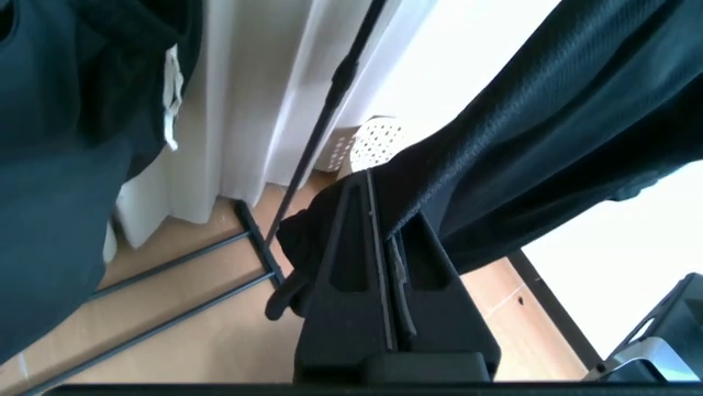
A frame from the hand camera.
Q1. What's the distance from my viewpoint to the point at (261, 74), in centimeters? Round it. Write numbers in words.
A1. Seventy-six centimetres.

Q2. please estimate depth for the point at (97, 34)
(Unit: centimeters) Round it. Write numbers in words.
A2. Twenty-five centimetres.

Q3. What distance separates the point at (23, 86) from the camera, in centimeters? Round it. Write numbers in words.
A3. Twenty-two centimetres.

Q4. Tell me the distance from the camera to the point at (99, 299). (Unit: centimeters) Round it. Write numbers in words.
A4. Ninety-eight centimetres.

Q5. Could you estimate how far the point at (220, 325) is from the camera, in centimeters? Round it. Write numbers in words.
A5. One hundred five centimetres.

Q6. What depth does the camera see the point at (259, 242) at, in centimeters? Round it. Write numbers in words.
A6. One hundred twenty-two centimetres.

Q7. Depth to the point at (281, 160), please. (Unit: centimeters) Round it. Write numbers in words.
A7. One hundred twelve centimetres.

